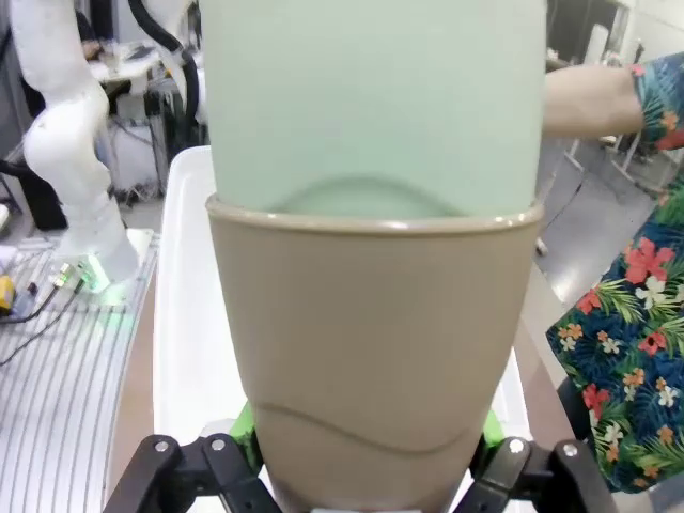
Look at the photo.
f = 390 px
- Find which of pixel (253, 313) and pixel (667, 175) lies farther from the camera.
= pixel (667, 175)
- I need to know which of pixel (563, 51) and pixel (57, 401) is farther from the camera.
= pixel (563, 51)
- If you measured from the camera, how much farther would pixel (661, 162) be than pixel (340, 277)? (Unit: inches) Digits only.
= 167.6
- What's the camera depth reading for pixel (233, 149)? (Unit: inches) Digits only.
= 2.5
